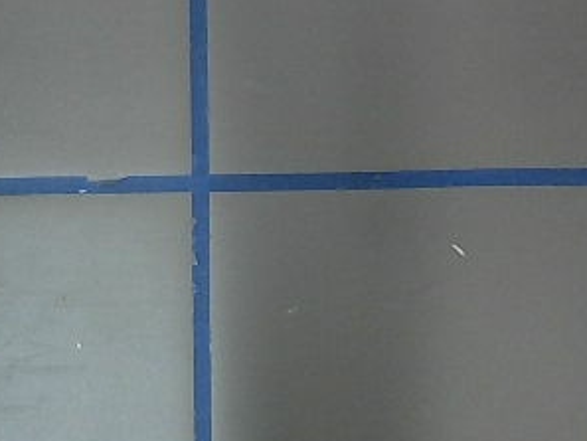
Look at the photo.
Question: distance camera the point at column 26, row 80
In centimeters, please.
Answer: Around 51.2 cm.

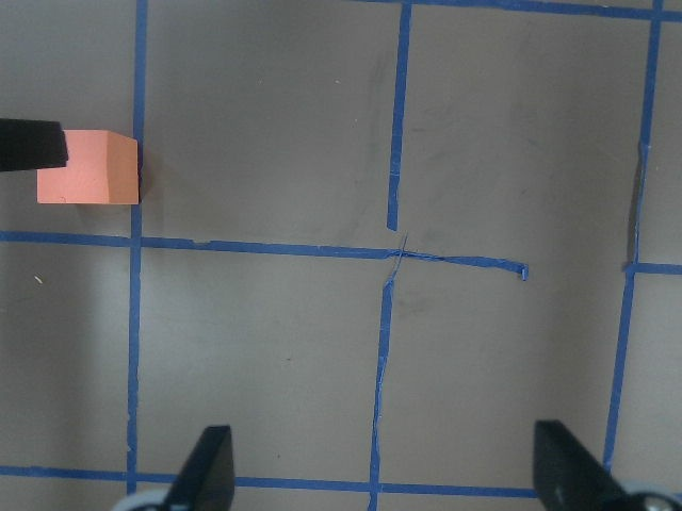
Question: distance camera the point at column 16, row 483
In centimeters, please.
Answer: Around 49.8 cm.

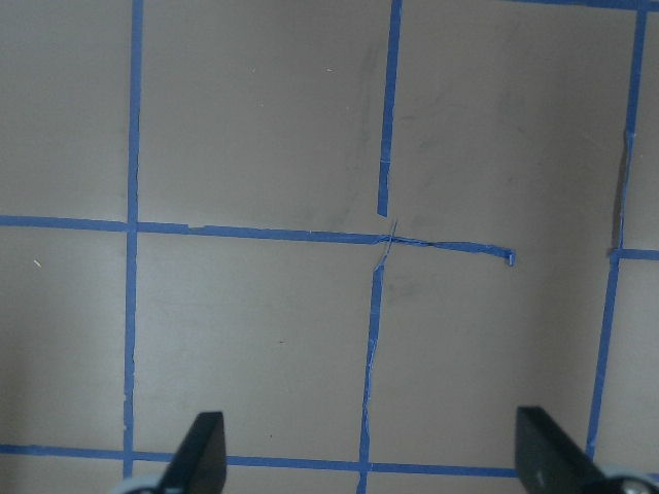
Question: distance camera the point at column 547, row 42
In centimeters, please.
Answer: Around 45.8 cm.

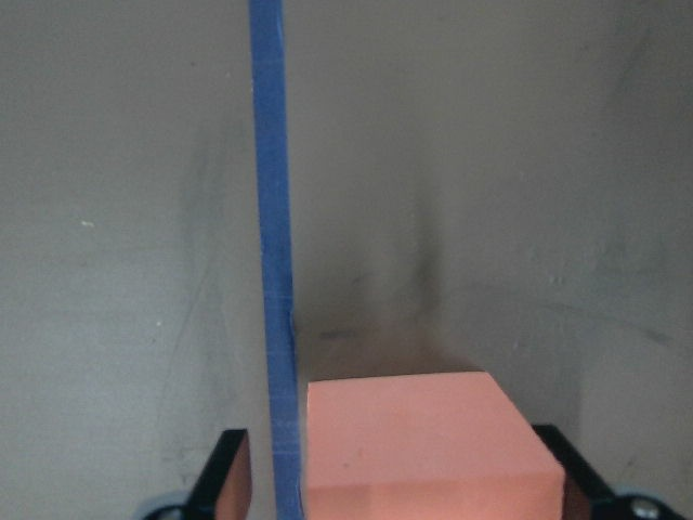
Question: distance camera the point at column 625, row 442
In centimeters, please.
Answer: Around 18.3 cm.

